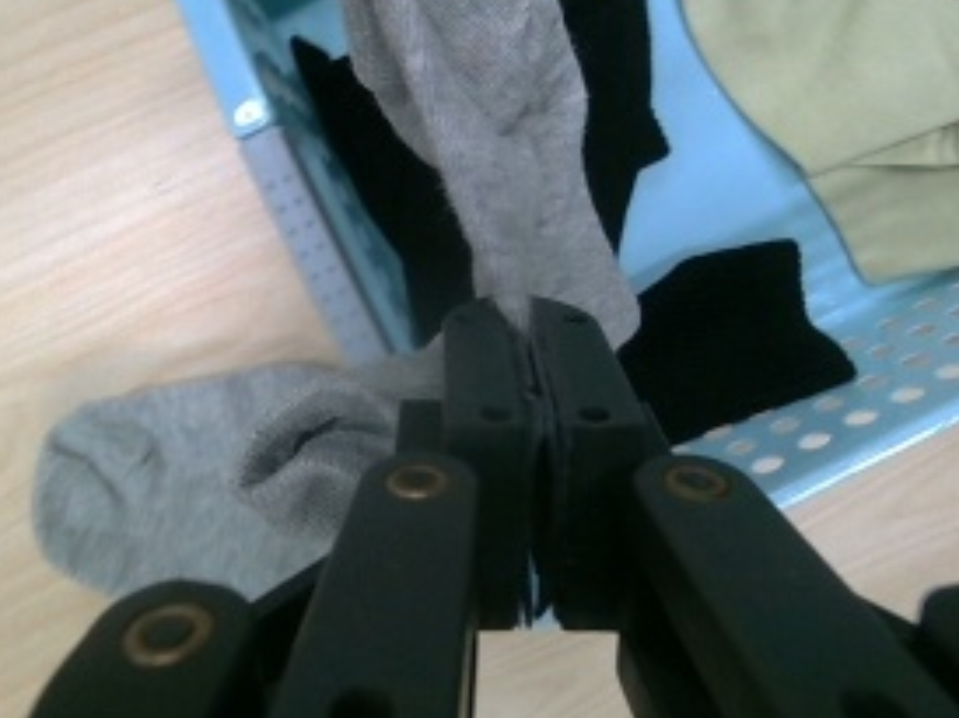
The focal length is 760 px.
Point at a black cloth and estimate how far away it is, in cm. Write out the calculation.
Pixel: (726, 355)
Endpoints: (697, 256), (755, 410)
Span in pixels = √((755 - 697)² + (410 - 256)²) = 165 px
True span ≈ 5.8 cm
Distance from the camera = focal length × true span / span in pixels = 760 × 5.8 / 165 = 26.7 cm
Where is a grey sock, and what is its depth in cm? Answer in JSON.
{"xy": [460, 40], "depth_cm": 12.9}
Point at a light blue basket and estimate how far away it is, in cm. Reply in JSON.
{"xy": [957, 337], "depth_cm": 23.2}
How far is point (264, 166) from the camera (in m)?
0.18
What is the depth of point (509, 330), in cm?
10.8
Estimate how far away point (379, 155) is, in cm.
24.1
